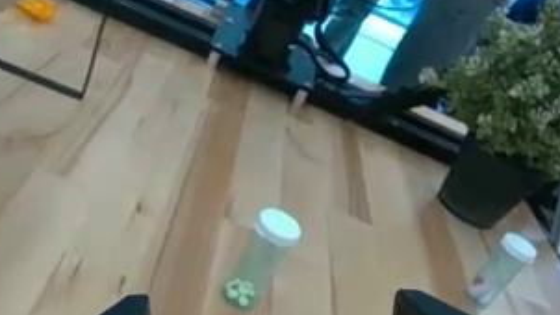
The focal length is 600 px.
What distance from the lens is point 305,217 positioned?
1.636 ft

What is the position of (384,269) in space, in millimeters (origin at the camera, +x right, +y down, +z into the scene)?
(83, 91, 487)

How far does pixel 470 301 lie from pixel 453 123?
1.155 ft

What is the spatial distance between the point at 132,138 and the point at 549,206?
0.530 m

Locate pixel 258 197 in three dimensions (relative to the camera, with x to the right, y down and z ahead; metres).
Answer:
(-0.019, 0.033, 0.493)

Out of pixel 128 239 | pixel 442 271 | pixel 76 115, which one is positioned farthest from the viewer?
pixel 442 271

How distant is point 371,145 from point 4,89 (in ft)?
1.330

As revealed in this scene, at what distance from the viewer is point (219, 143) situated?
0.541 metres

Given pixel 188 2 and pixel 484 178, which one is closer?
pixel 484 178

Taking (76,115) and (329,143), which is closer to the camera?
(76,115)

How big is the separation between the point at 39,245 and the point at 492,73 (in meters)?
0.416

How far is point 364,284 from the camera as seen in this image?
455 mm

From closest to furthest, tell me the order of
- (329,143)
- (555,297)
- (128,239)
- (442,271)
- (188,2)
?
1. (128,239)
2. (442,271)
3. (555,297)
4. (329,143)
5. (188,2)

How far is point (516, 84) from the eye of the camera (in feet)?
1.796

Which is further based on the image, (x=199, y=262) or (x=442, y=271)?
(x=442, y=271)

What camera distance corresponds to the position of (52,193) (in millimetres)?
379

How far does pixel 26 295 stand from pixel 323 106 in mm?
484

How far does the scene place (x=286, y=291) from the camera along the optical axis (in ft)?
1.328

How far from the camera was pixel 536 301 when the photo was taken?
22.04 inches

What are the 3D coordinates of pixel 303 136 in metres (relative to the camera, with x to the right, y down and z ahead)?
(0.022, -0.021, 0.637)

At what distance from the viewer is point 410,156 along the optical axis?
730 mm

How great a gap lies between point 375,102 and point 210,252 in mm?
394

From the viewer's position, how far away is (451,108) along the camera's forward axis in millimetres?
594
